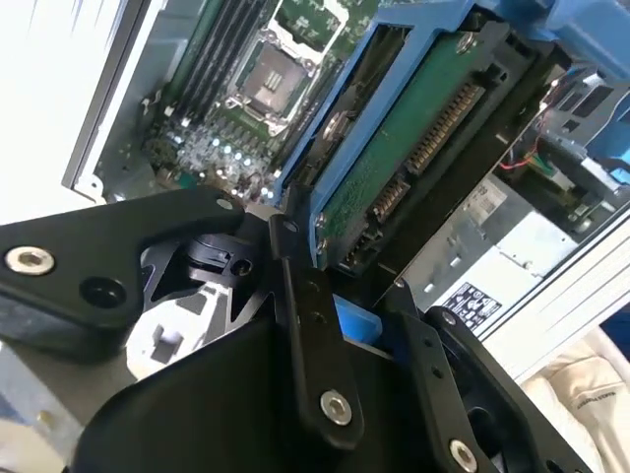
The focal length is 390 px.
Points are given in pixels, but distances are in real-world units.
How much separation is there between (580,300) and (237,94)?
56.8 cm

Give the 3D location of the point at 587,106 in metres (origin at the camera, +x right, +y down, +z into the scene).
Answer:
(0.235, -0.109, 0.330)

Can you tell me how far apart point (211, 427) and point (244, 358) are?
0.053 feet

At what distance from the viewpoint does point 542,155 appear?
0.393 meters

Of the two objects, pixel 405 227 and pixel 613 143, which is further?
pixel 613 143

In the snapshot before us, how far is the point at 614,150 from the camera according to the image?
0.323 meters

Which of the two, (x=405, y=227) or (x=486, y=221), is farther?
(x=486, y=221)

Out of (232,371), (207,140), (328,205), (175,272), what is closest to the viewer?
(232,371)

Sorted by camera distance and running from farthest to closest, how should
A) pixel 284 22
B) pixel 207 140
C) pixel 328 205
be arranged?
pixel 207 140 → pixel 284 22 → pixel 328 205

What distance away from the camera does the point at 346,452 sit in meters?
0.061

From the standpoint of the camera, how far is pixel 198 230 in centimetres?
10.0

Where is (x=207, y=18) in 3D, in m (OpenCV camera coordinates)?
(-0.110, -0.225, 0.402)

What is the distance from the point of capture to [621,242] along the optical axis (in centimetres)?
53.8

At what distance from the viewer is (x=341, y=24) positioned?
0.399 metres

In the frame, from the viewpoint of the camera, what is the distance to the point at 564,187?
0.379 metres

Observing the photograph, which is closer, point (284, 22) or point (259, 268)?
point (259, 268)

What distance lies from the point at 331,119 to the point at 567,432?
829 millimetres

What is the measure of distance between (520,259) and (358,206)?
0.296 m

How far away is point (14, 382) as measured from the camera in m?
0.062

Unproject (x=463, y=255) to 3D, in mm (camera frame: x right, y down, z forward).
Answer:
(146, 21, 381)

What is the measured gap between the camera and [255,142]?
0.458 meters

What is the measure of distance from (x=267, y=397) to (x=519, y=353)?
67.6cm

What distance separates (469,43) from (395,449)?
0.316 ft
